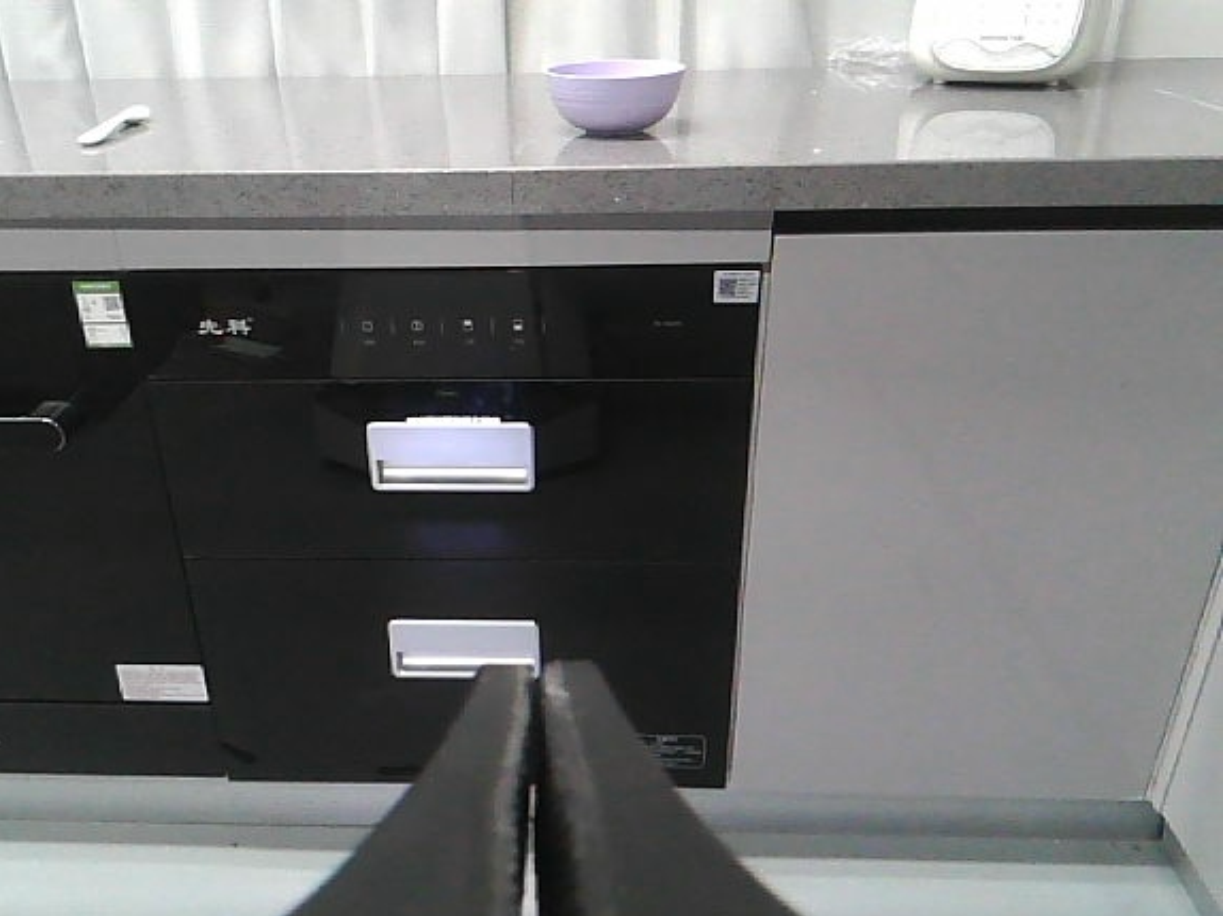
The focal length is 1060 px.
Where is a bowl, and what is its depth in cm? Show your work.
Location: (606, 96)
Edge pixels: (552, 97), (674, 97)
Apparent size = 674 − 552 = 122 px
Physical size ≈ 11.3 cm
Distance = focal length × physical size / apparent size = 1060 × 11.3 / 122 = 98.2 cm
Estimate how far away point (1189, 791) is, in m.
1.124
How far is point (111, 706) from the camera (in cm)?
123.3
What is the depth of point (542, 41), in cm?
146.0
